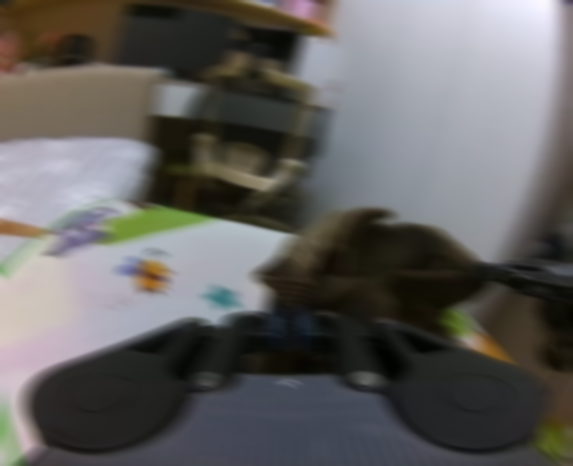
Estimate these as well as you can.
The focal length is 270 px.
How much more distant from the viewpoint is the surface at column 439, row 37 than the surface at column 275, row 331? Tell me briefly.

Roughly 615 millimeters.

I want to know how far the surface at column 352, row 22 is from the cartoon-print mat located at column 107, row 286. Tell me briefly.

I'd say 1707 millimeters.

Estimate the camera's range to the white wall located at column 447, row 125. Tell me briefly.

Close to 778 millimeters.

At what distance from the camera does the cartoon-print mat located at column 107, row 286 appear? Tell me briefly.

287 millimeters or so.

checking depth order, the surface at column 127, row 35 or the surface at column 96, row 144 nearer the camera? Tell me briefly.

Looks like the surface at column 96, row 144.

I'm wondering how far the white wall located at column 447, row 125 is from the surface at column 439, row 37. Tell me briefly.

Straight line: 398 millimeters.

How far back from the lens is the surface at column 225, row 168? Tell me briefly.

It's roughly 1136 millimeters from the lens.

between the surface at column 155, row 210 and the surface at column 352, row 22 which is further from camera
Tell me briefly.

The surface at column 352, row 22.

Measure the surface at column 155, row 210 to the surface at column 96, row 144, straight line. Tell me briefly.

Close to 722 millimeters.

